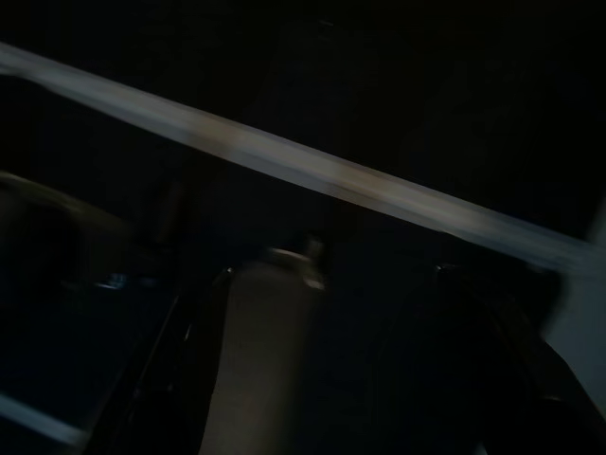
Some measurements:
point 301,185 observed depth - 587 mm
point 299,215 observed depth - 583 mm
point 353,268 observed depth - 564 mm
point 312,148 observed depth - 590 mm
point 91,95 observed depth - 638 mm
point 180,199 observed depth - 607 mm
